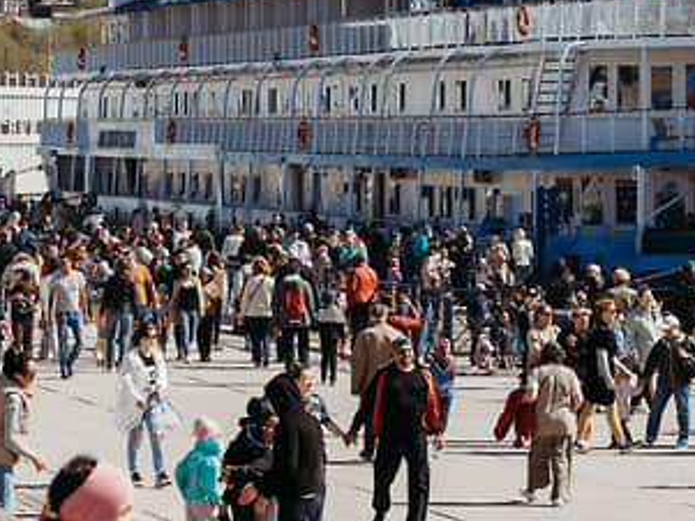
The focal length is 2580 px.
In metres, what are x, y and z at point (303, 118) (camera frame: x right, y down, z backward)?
(-1.00, -3.22, -58.53)

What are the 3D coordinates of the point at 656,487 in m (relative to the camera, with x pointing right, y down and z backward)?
(2.77, 2.04, -23.12)

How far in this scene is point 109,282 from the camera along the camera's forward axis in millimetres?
32152

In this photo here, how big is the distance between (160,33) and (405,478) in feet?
169

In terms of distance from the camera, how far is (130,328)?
106 ft

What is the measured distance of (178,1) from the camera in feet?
233

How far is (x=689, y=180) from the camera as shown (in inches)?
1789

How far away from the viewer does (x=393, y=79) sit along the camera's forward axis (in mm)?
55356

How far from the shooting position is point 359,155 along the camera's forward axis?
5441cm

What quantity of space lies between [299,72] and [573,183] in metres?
15.5

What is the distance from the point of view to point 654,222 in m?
45.2

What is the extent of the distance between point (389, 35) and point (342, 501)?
3528 cm

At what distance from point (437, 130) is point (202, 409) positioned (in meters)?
22.8

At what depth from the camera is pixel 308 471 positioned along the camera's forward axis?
15.3 metres

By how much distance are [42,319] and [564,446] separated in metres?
13.7

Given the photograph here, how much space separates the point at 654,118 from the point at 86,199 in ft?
105

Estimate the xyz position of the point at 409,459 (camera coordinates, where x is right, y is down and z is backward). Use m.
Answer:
(0.46, 1.47, -19.03)

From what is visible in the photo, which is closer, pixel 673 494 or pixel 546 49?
pixel 673 494

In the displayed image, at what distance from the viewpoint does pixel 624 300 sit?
93.9 ft
